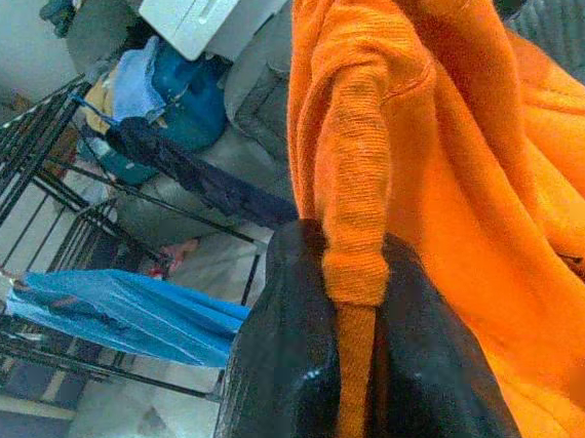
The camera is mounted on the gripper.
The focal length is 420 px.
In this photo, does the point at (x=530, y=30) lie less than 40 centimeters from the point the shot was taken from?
No
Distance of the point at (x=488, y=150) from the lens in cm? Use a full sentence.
From where the picture was taken, the point at (x=488, y=150) is about 10.0 centimeters away.
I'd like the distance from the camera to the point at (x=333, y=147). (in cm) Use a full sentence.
The camera is separated from the point at (x=333, y=147) by 6.9 centimeters.
